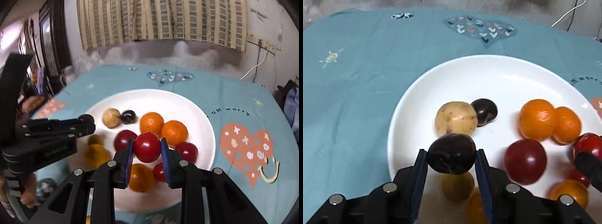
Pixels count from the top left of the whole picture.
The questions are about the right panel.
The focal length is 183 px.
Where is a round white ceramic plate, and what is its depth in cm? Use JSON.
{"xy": [403, 132], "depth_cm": 16.2}
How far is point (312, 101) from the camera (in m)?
0.197
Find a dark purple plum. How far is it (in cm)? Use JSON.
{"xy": [452, 158], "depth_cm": 10.8}
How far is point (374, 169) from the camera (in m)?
0.154
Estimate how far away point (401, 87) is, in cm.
22.4
